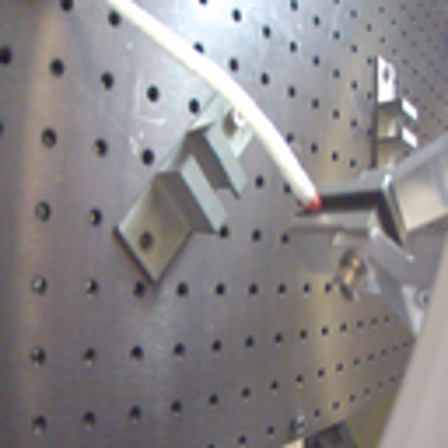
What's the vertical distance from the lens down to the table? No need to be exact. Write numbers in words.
seventeen centimetres
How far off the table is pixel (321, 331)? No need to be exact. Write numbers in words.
zero centimetres
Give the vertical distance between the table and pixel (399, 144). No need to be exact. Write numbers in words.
two centimetres
